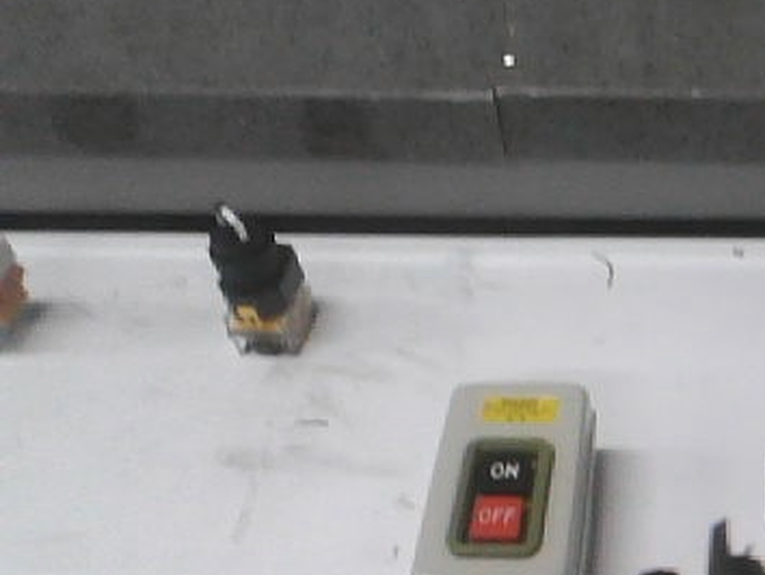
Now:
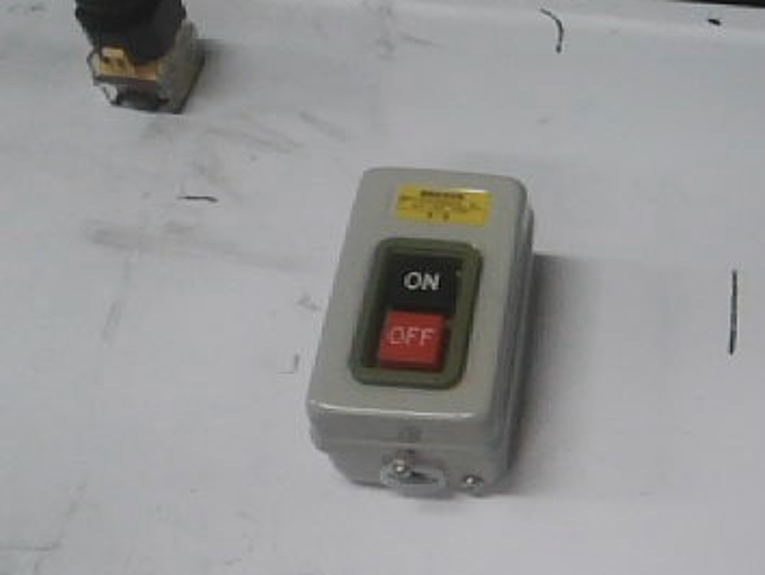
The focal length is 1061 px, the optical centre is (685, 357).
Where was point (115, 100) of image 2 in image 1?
[244, 349]
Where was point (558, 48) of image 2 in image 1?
[609, 284]
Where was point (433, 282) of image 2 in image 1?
[514, 471]
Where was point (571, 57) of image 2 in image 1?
[620, 290]
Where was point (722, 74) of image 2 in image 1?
[747, 295]
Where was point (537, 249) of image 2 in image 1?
[598, 444]
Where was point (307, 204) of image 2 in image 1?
[403, 422]
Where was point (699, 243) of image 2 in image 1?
[736, 433]
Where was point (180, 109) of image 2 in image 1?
[297, 353]
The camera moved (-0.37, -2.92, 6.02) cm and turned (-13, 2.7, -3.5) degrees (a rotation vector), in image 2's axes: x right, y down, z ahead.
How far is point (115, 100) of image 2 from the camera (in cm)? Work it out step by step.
Same point in image 1: (244, 349)
Lens distortion: small
Corrected for the turn = (244, 349) rotated by (13, -2.7, 3.5) degrees = (178, 70)
Shift in x = 178 − 115 = 63 px
Pixels from centre = 178 − 685 = -507 px
Depth = (focal length × move right − pixels from centre × move ahead) / shift = (1061 × (-0.37) − (-507) × 6.02) / 63 = (-392.57 − (-3052.14)) / 63 = 2659.57 / 63 = 42.2 cm
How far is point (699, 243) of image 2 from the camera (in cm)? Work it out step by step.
Same point in image 1: (736, 433)
Lens distortion: small
Corrected for the turn = (736, 433) rotated by (13, -2.7, 3.5) degrees = (689, 192)
Shift in y = 192 − 243 = -51 px
Pixels from centre = 192 − 357 = -165 px
Depth = (focal length × move down − pixels from centre × move ahead) / shift = (1061 × (-2.92) − (-165) × 6.02) / (-51) = (-3098.12 − (-993.3)) / (-51) = -2104.82 / (-51) = 41.3 cm
